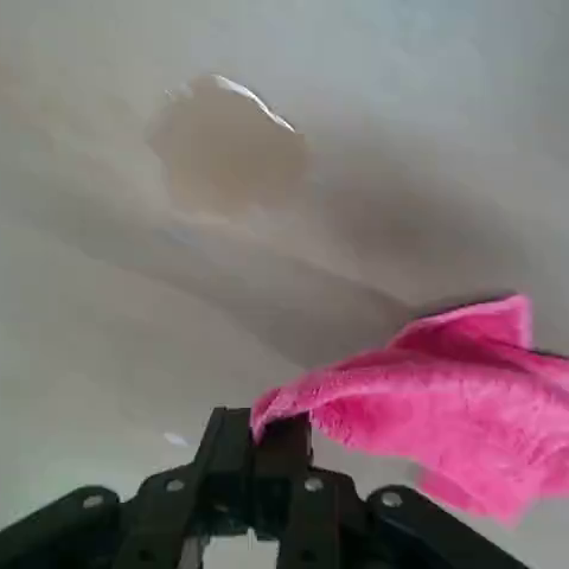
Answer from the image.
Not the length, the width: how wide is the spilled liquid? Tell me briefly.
Something like 3.4 in.
